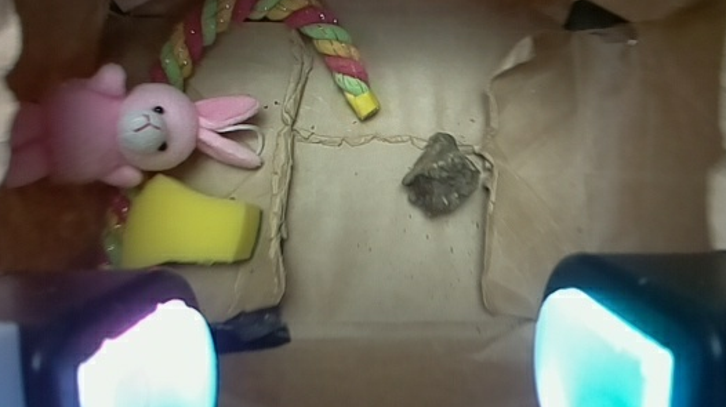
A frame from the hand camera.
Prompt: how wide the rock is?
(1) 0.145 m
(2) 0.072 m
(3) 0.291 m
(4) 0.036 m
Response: 4

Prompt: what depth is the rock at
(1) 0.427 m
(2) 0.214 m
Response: 2

